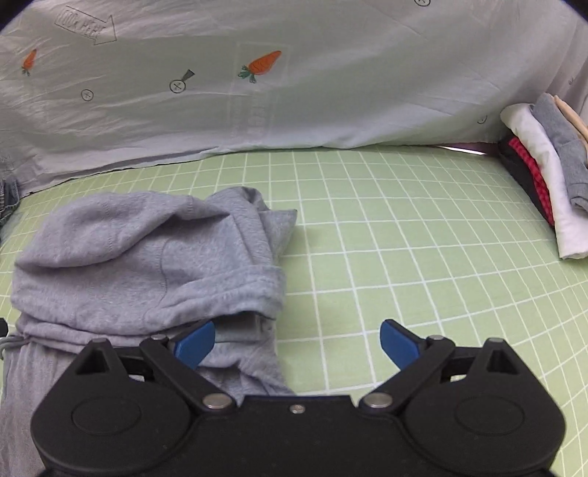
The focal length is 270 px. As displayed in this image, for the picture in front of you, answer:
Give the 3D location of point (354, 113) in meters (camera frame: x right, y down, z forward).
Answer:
(0.083, -0.218, 0.377)

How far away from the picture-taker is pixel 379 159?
0.49 metres

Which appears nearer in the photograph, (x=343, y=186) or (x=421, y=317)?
(x=421, y=317)

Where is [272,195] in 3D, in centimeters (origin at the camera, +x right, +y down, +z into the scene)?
(-4.3, -9.3, 41.2)

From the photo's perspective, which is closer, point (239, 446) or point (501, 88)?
point (239, 446)

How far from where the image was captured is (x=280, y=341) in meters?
0.25

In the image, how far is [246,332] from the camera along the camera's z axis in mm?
211

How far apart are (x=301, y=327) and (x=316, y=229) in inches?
6.12

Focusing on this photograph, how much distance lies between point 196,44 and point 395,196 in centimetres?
38.9

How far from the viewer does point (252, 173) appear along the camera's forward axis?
43.1cm

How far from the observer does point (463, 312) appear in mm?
277

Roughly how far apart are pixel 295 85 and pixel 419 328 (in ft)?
1.17

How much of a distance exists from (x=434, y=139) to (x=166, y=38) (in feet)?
1.53

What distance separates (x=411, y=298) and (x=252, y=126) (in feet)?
1.09

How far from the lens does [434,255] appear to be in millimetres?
349

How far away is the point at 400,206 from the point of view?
0.42 m

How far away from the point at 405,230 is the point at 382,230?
1.50 inches

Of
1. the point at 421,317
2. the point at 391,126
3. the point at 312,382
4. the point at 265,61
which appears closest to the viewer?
the point at 312,382

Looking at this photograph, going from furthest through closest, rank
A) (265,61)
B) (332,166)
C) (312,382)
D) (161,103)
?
(332,166) > (161,103) > (265,61) > (312,382)

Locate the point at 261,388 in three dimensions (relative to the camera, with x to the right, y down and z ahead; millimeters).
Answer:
(-31, 105, 198)

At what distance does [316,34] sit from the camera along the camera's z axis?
27.9 centimetres

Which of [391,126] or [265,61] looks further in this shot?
[391,126]

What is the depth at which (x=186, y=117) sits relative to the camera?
36.6 centimetres
